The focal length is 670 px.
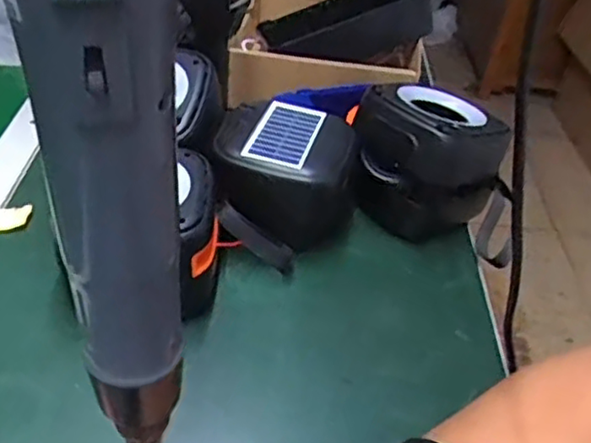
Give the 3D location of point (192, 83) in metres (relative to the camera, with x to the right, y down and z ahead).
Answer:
(-0.080, -0.108, 0.524)

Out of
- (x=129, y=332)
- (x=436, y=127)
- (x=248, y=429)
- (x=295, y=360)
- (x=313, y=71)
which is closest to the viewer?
(x=129, y=332)

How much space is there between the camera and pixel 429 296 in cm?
52.3

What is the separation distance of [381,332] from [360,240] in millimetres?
98

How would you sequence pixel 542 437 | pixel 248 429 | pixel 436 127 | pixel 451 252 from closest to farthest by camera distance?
pixel 542 437, pixel 248 429, pixel 436 127, pixel 451 252

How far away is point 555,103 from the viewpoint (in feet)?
7.392

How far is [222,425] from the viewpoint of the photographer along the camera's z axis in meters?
0.416

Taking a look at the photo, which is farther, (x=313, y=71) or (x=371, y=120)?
(x=313, y=71)

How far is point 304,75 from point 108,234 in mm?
535

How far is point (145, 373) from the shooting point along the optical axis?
0.677 feet

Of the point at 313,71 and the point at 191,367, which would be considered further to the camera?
the point at 313,71

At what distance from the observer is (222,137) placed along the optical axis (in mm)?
504

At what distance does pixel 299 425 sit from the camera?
415 millimetres

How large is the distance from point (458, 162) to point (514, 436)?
241mm

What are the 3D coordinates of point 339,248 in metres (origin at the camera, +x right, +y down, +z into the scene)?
(0.036, 0.022, 0.549)

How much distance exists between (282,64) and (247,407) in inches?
14.48

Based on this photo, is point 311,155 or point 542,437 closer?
point 542,437

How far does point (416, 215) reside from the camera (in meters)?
0.551

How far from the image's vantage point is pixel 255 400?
432 millimetres

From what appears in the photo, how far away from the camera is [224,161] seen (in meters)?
0.495

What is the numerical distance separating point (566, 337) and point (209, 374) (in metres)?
1.285

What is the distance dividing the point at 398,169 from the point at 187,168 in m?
0.172

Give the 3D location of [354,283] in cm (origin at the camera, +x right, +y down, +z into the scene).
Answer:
(4.5, 4.8, 52.0)
